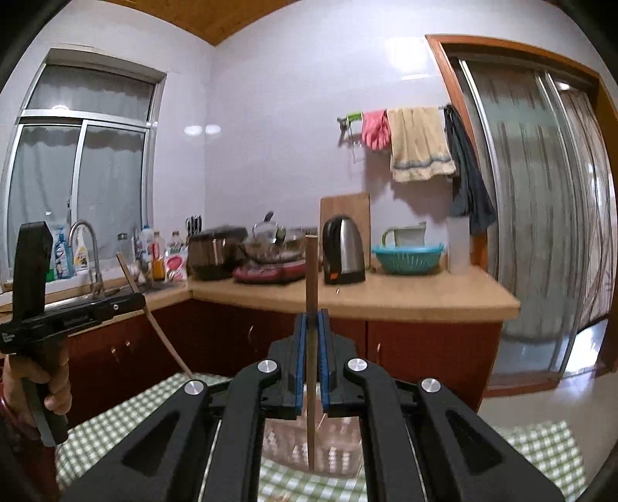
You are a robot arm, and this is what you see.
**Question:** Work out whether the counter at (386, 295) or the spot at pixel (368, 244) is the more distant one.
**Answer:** The spot at pixel (368, 244).

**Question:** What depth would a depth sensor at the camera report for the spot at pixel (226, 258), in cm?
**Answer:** 103.2 cm.

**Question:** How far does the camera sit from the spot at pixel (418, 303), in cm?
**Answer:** 52.9 cm.

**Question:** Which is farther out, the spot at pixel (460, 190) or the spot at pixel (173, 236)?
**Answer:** The spot at pixel (173, 236).

